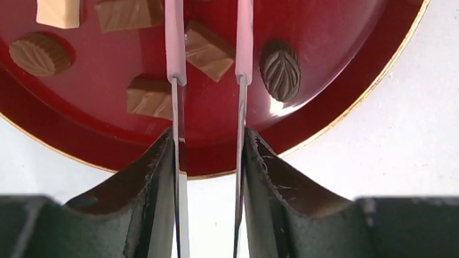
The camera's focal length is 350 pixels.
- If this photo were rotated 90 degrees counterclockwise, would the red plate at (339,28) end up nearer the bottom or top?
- top
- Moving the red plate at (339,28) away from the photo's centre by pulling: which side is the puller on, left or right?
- right
